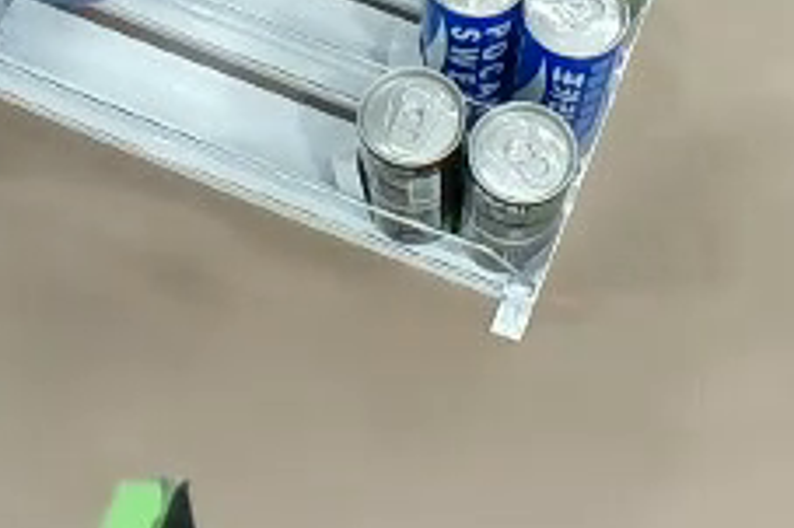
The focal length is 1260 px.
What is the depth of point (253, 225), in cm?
69.0
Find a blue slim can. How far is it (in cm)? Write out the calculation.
Pixel: (575, 8)
Edge pixels: (522, 40), (617, 64)
Apparent span = √((617 − 522)² + (64 − 40)²) = 98 px
Real span ≈ 4.8 cm
Distance from the camera = focal length × real span / apparent span = 1260 × 4.8 / 98 = 61.7 cm
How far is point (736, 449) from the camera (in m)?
0.661
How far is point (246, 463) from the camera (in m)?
0.632
